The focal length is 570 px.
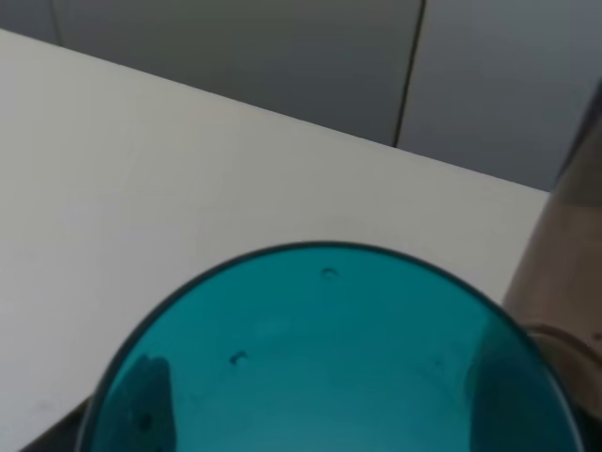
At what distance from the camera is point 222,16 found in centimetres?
52.7

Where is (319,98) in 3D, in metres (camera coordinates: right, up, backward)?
(0.015, 0.121, -0.538)

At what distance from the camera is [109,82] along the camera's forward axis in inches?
16.71

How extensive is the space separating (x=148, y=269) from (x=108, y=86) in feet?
0.596

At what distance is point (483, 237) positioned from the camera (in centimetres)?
32.8

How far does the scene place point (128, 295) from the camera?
294 mm

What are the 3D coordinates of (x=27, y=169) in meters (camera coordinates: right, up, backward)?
(-0.171, 0.036, -0.358)

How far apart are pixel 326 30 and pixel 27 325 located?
338 millimetres

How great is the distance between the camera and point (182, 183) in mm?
352

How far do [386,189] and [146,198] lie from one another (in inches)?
5.72

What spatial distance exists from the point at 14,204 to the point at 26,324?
89 mm

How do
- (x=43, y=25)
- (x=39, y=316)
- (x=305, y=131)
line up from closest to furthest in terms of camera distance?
(x=39, y=316), (x=305, y=131), (x=43, y=25)

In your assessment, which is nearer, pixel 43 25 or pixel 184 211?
pixel 184 211

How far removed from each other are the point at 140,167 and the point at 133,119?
0.052 meters

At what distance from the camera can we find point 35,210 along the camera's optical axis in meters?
0.335

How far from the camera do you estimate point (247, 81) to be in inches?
22.14

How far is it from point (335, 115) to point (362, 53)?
70 millimetres

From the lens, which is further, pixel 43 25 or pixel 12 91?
pixel 43 25

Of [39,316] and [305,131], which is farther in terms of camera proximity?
[305,131]

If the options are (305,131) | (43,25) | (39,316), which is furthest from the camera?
(43,25)

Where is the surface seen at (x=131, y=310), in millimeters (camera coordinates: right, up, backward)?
(-86, -41, -287)

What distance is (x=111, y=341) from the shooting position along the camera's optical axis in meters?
0.275

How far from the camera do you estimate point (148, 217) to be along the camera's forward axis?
332 millimetres
